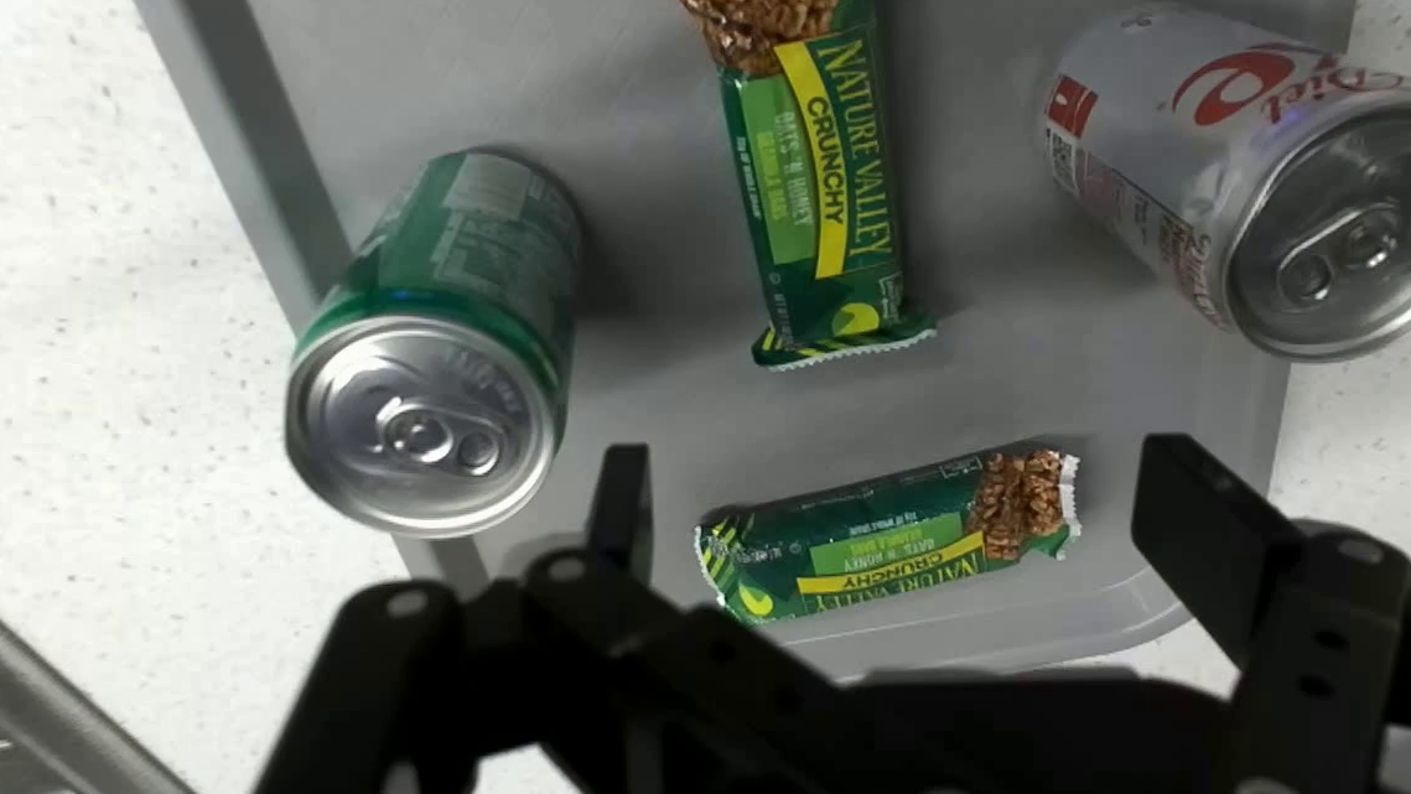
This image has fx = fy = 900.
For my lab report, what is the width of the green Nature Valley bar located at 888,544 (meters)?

0.043

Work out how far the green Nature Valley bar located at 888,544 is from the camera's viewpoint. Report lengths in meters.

0.311

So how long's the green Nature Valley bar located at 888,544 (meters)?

0.134

